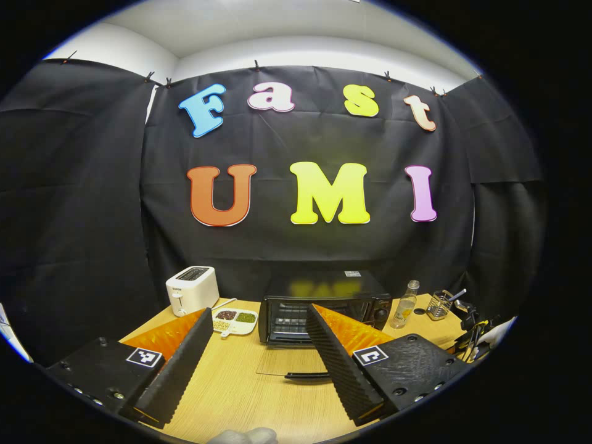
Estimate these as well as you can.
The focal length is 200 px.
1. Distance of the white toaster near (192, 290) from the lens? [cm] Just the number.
48.2
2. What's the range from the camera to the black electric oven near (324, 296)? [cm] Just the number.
42.4
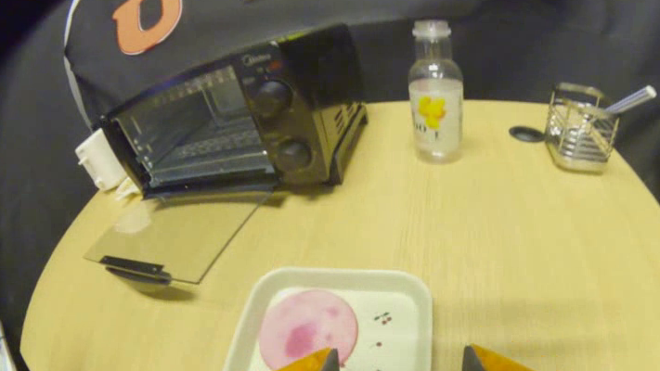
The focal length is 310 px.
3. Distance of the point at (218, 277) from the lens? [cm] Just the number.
26.8
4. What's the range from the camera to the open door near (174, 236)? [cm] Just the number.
35.4
